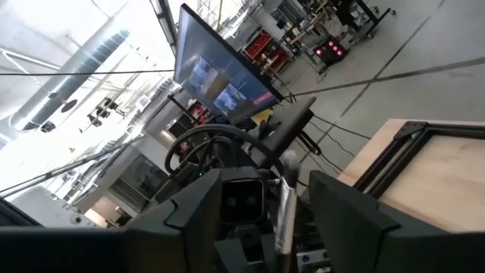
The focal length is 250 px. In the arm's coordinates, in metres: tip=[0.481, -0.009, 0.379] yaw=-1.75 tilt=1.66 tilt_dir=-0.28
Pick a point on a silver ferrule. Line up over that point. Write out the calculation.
Silver ferrule: pixel (284, 205)
Going straight down, the gripper lands at: (284, 195)
Gap right in the picture ≈ -0.003 m
Gap up in the picture ≈ -0.001 m
Picture right, in the arm's axes = (cos(yaw), sin(yaw)) = (cos(-1.75), sin(-1.75)) = (-0.178, -0.984)
Picture up, in the arm's axes = (-sin(yaw), cos(yaw)) = (0.984, -0.178)
Move = gap right * picture right + gap up * picture up = -0.003 * (-0.178, -0.984) + (-0.001) * (0.984, -0.178) = (0.000, 0.003) m
Target = tip + move = (0.481, -0.009) + (0.000, 0.003) = (0.481, -0.006) m
Length of the move = sqrt(0.000^2 + 0.003^2) = 0.003 m
Lined up before moving (within 0.02 m)? 0.003 < 0.02, so yes
